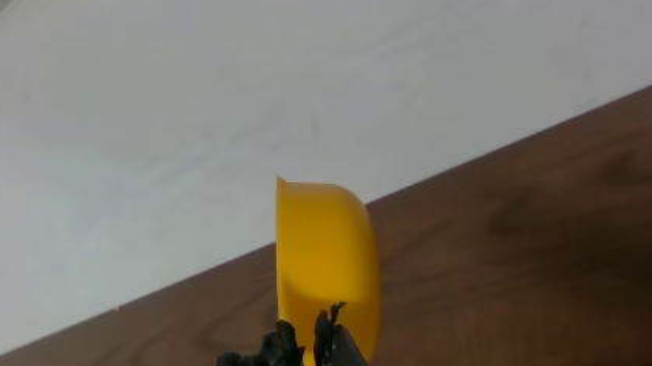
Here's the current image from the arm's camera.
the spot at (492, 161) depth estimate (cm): 49
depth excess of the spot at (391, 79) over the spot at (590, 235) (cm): 7
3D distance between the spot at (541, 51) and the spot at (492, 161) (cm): 11
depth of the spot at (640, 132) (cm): 42
